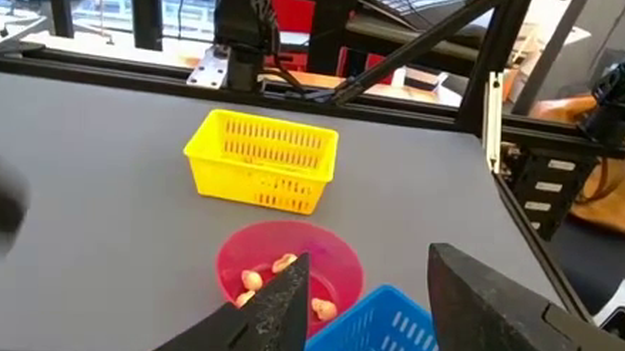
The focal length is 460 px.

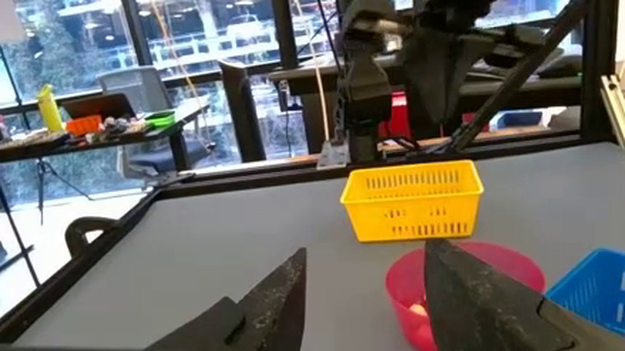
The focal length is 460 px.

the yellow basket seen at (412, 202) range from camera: 502 mm
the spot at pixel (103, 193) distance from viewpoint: 3601 mm
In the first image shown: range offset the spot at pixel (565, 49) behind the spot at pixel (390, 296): 1003 mm
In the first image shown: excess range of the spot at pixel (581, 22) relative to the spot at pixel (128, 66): 568 mm
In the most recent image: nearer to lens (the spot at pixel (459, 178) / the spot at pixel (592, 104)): The spot at pixel (459, 178)
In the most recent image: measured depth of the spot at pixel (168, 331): 432 mm
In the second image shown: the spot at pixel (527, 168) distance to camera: 692 mm
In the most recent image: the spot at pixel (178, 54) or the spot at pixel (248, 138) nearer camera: The spot at pixel (248, 138)
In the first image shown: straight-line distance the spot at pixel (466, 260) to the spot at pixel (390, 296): 272 mm
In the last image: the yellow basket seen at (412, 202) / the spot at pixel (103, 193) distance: 3560 mm
